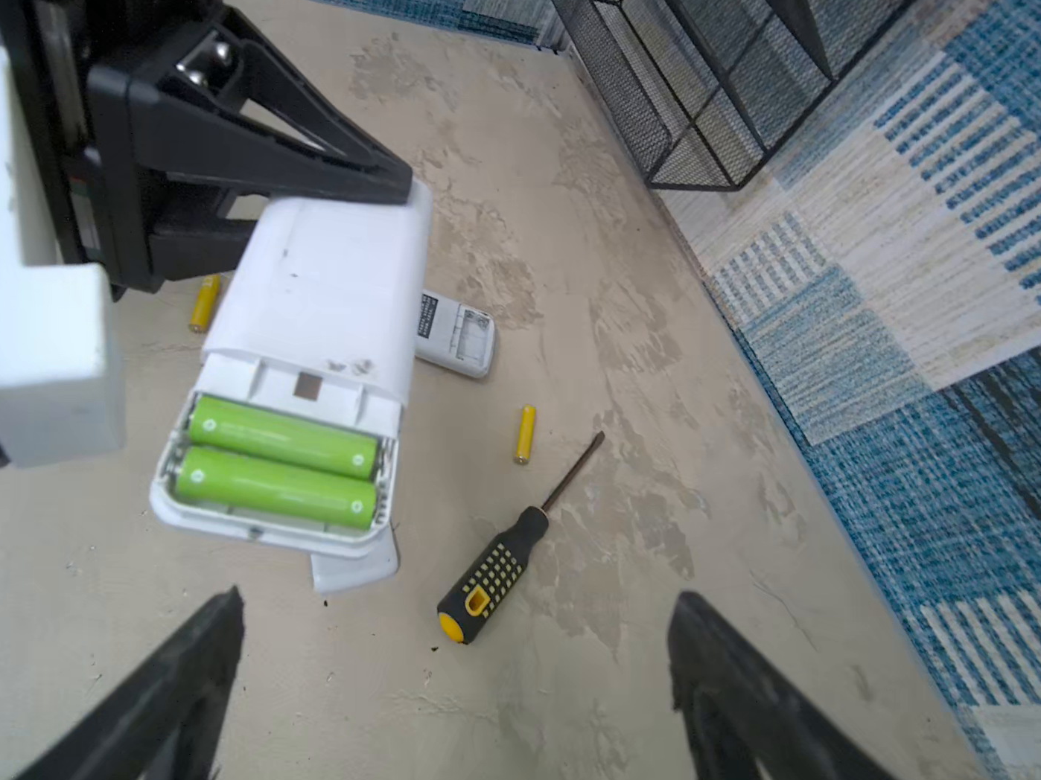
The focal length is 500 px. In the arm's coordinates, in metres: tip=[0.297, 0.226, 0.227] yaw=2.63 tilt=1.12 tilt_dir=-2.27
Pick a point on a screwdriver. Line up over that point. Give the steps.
Screwdriver: at (475, 595)
Where the gripper would land: (300, 693)
Error right in the image ~ 0.085 m
Error up in the image ~ 0.042 m
Image right, in the arm's axes = (cos(yaw), sin(yaw)) = (cos(2.63), sin(2.63)) = (-0.872, 0.490)
Image up, in the arm's axes = (-sin(yaw), cos(yaw)) = (-0.490, -0.872)
Move = error right * image right + error up * image up = 0.085 * (-0.872, 0.490) + 0.042 * (-0.490, -0.872) = (-0.095, 0.005) m
Target = tip + move = (0.297, 0.226) + (-0.095, 0.005) = (0.202, 0.231) m
Length of the move = sqrt((-0.095)**2 + 0.005**2) = 0.095 m
Lined up before the move (within 0.02 m)? 0.095 >= 0.02, so no
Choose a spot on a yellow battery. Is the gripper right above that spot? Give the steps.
Yellow battery: at (530, 412)
Where the gripper would land: (300, 693)
Error right in the image ~ 0.139 m
Error up in the image ~ 0.167 m
Image right, in the arm's axes = (cos(yaw), sin(yaw)) = (cos(2.63), sin(2.63)) = (-0.872, 0.490)
Image up, in the arm's axes = (-sin(yaw), cos(yaw)) = (-0.490, -0.872)
Move = error right * image right + error up * image up = 0.139 * (-0.872, 0.490) + 0.167 * (-0.490, -0.872) = (-0.203, -0.078) m
Target = tip + move = (0.297, 0.226) + (-0.203, -0.078) = (0.094, 0.148) m
Length of the move = sqrt((-0.203)**2 + (-0.078)**2) = 0.217 m
Lined up (within 0.02 m)? 0.217 >= 0.02, so no
